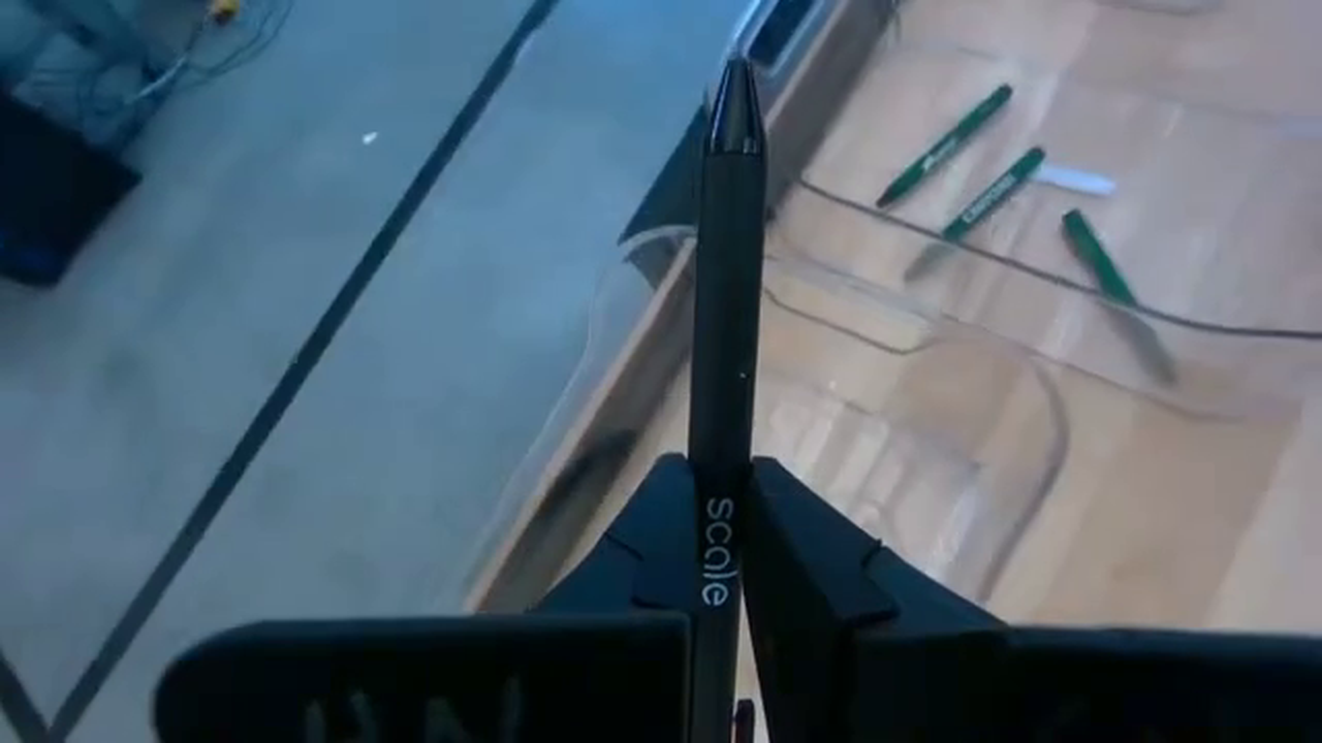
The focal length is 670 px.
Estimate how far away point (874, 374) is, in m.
0.319
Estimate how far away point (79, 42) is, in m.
2.369
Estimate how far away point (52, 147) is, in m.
2.009
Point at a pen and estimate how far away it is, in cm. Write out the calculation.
Location: (976, 120)
Opposite edges: (879, 207), (1011, 89)
Apparent span = √((1011 - 879)² + (207 - 89)²) = 177 px
Actual span ≈ 9.2 cm
Distance = focal length · actual span / apparent span = 670 · 9.2 / 177 = 34.8 cm
